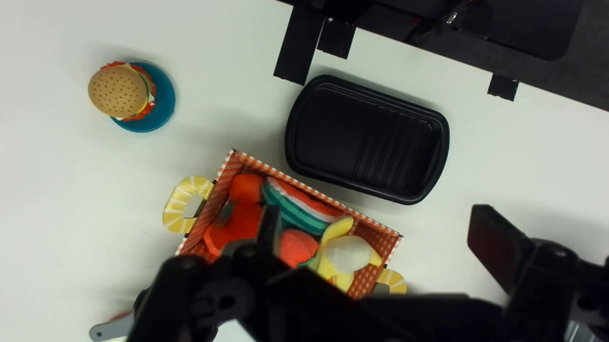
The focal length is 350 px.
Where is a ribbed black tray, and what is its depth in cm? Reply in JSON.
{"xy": [328, 137], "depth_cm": 55.1}
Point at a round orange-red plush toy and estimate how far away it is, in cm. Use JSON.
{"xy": [245, 187], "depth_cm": 49.1}
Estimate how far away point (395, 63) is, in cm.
55.0
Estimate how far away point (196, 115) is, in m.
0.526
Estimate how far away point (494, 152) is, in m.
0.592
